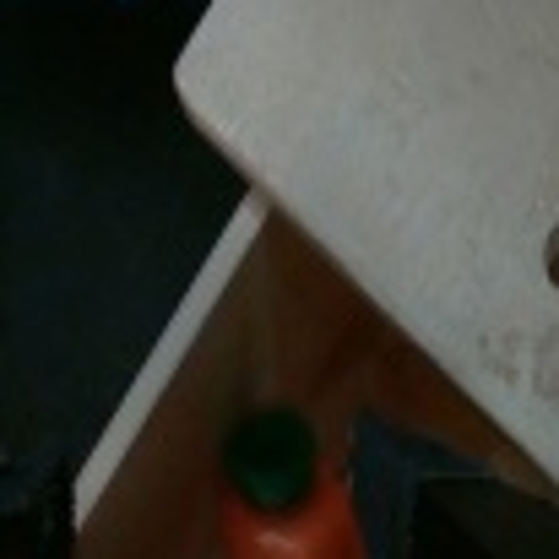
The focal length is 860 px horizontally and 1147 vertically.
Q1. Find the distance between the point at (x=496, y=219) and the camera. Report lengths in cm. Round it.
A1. 15

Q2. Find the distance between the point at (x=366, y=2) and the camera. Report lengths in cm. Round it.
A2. 16

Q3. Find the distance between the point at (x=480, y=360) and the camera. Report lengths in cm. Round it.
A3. 14

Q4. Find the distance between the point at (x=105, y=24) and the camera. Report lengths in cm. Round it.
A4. 29

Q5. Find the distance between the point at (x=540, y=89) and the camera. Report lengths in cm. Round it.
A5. 15

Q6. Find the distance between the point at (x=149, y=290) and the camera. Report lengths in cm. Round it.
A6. 27

